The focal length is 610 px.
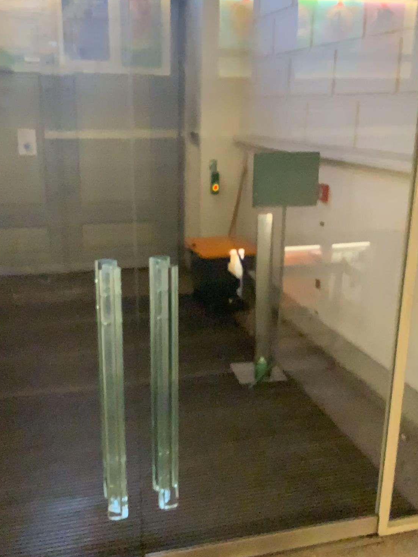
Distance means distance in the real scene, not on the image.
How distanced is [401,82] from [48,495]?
135 inches

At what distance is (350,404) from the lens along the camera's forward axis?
15.0 feet

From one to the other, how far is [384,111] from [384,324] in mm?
1521

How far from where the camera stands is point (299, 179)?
15.1 feet

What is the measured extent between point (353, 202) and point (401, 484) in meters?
2.17

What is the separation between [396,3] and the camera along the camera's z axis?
4.16 meters

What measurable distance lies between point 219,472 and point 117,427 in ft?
4.14

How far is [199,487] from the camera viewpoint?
3.56 m

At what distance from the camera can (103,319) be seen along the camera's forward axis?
260 centimetres

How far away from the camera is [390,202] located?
4.33 meters

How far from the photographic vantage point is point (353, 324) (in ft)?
16.0

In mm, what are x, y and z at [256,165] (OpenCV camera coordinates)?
(365, -868, 4719)

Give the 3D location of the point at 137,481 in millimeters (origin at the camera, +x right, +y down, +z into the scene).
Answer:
(-331, 935, 2794)

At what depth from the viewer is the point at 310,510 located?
11.1 ft

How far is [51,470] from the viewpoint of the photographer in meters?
3.71

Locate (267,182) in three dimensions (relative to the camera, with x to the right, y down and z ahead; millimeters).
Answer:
(447, -727, 4662)
